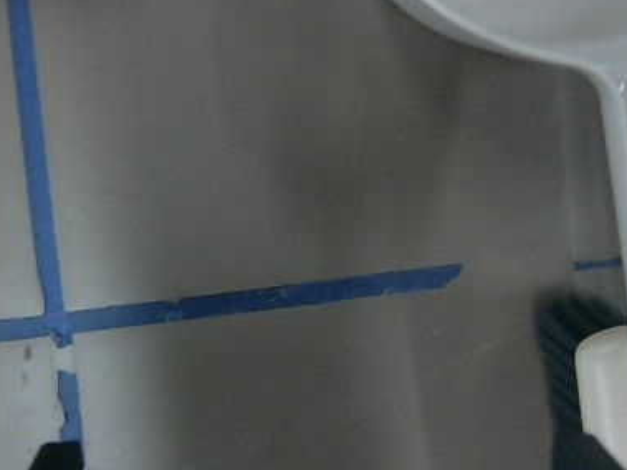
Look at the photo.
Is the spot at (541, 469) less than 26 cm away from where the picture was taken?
No
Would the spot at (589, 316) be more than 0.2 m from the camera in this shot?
Yes
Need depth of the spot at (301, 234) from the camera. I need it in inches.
It's about 13.9 in away.
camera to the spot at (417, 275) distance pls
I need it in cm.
Its depth is about 36.1 cm.
